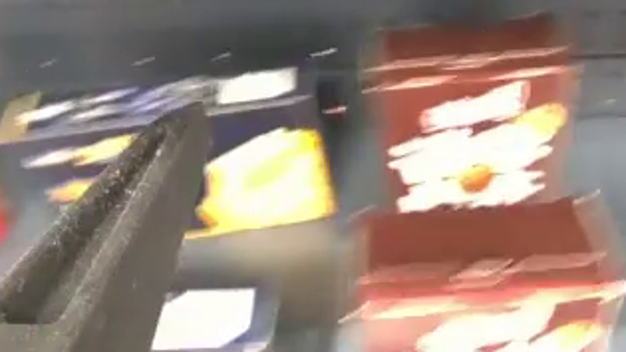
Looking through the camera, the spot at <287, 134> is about 36.2 centimeters away.
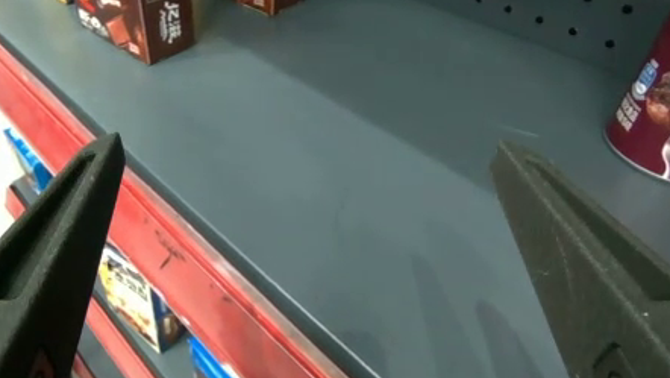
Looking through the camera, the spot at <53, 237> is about 8.5 centimeters away.
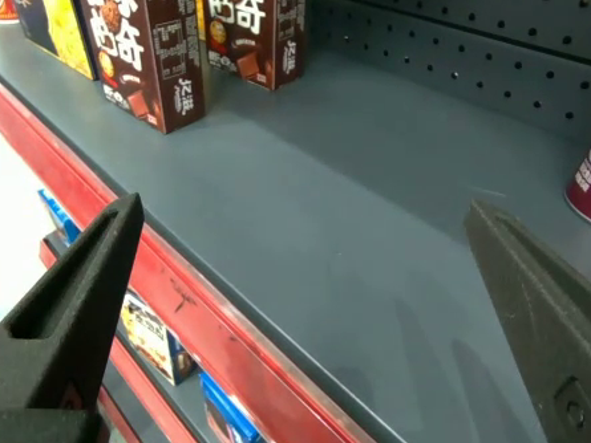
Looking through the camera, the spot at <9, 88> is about 42.6 centimeters away.
